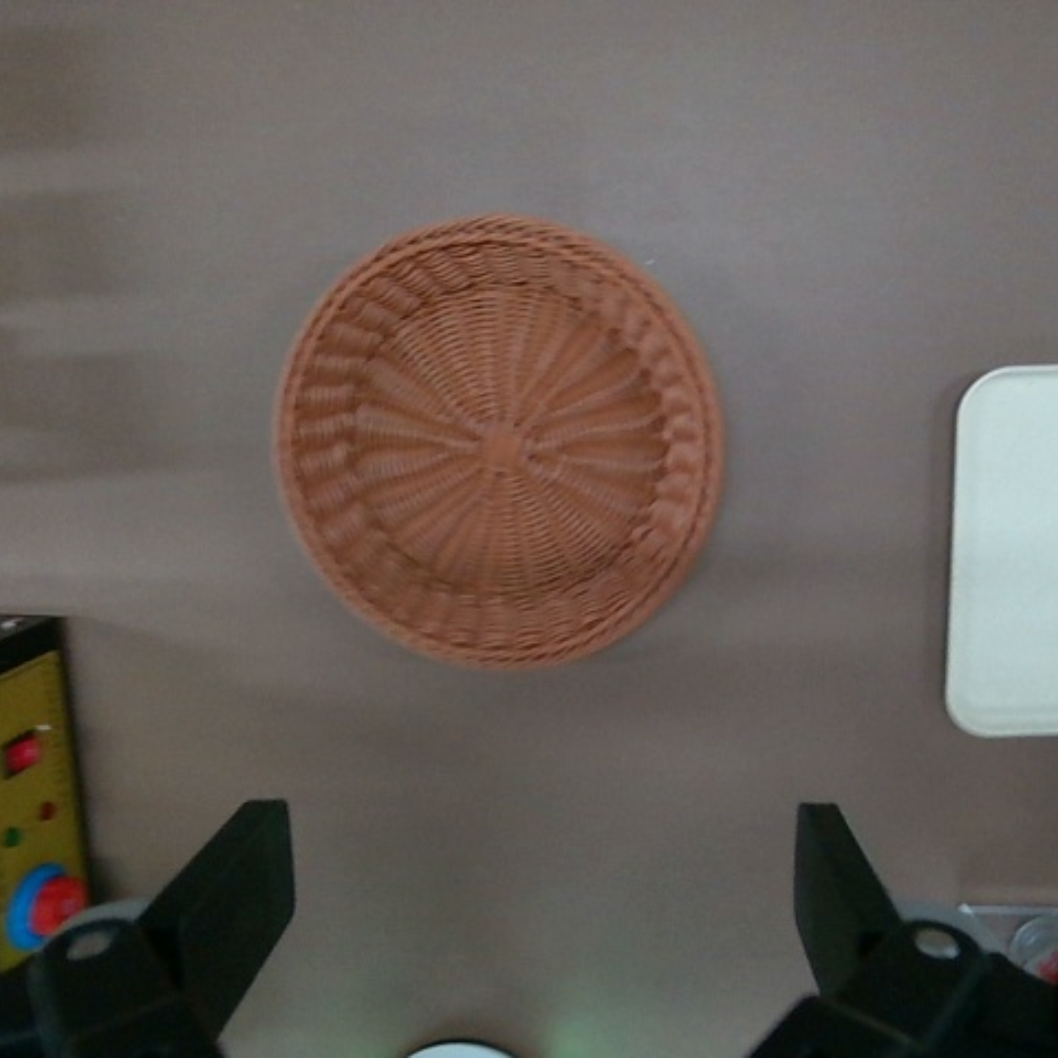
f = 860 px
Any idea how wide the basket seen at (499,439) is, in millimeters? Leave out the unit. 291
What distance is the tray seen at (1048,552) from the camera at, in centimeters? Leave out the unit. 60.3
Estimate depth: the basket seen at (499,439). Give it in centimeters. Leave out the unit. 59.5
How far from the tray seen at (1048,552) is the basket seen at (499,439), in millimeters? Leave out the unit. 395
